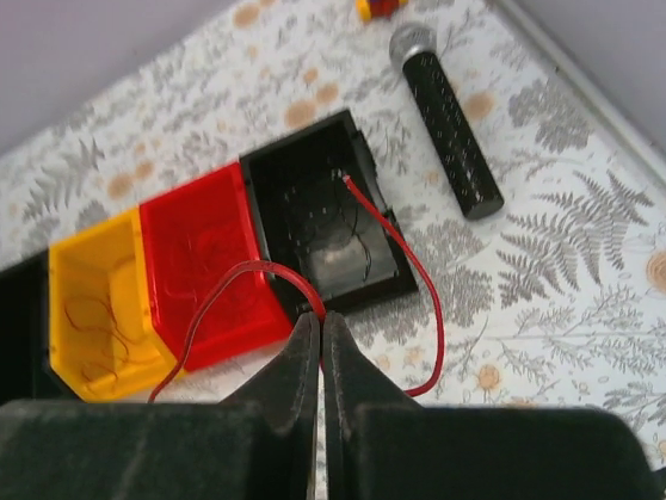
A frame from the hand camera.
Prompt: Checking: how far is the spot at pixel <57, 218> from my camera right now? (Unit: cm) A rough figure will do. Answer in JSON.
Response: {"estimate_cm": 64}

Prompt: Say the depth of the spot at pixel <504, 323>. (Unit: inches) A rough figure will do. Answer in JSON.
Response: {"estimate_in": 16}

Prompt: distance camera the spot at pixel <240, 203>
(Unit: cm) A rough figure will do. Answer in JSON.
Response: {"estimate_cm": 45}

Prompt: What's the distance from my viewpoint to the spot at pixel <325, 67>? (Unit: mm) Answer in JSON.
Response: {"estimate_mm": 578}

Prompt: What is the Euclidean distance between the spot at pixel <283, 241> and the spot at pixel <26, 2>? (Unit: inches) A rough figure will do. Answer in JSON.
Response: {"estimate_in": 18}

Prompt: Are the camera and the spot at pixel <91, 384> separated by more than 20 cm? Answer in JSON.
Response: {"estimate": true}

